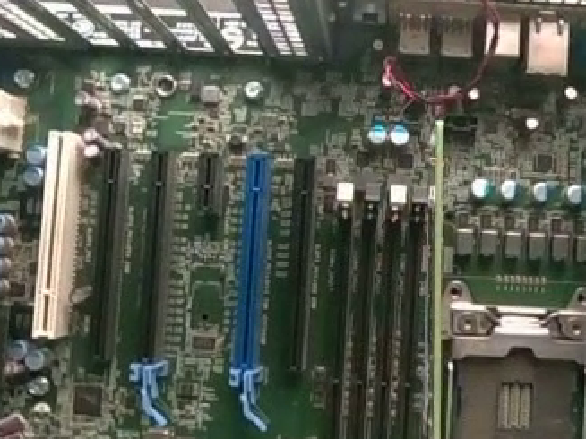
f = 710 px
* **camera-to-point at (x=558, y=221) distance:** 29.6 centimetres
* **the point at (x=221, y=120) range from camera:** 31.8 centimetres
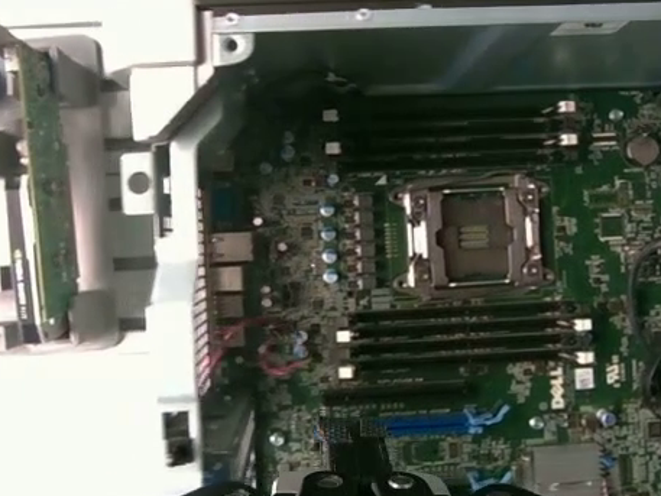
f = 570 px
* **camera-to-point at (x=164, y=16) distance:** 20.8 centimetres
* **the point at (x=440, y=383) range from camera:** 36.6 centimetres
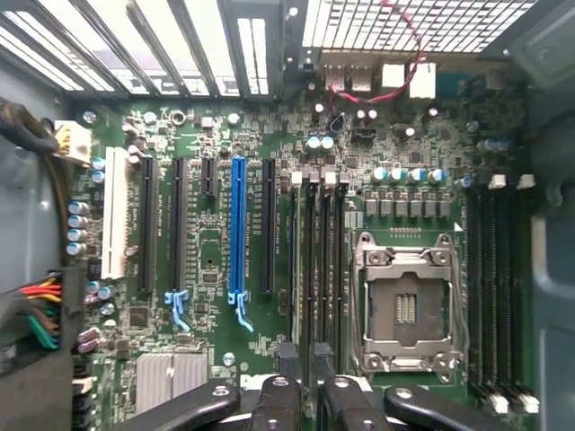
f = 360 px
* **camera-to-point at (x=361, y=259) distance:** 24.5 centimetres
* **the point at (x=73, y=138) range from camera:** 22.3 centimetres
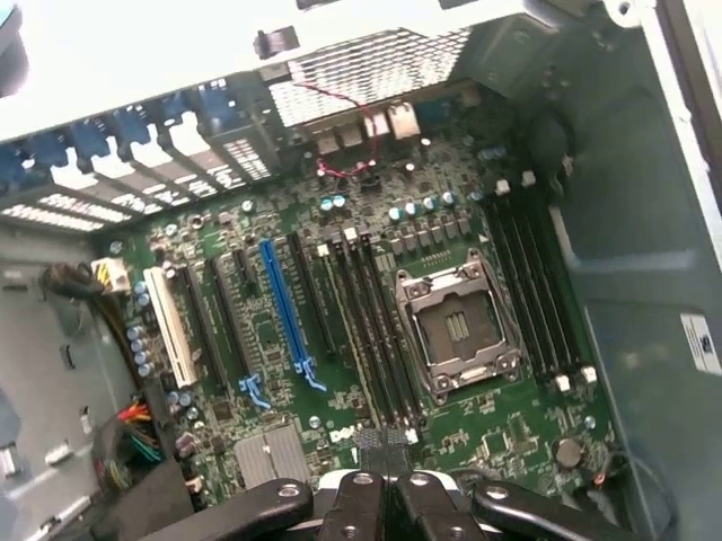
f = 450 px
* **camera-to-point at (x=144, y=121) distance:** 21.2 centimetres
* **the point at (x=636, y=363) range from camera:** 28.4 centimetres
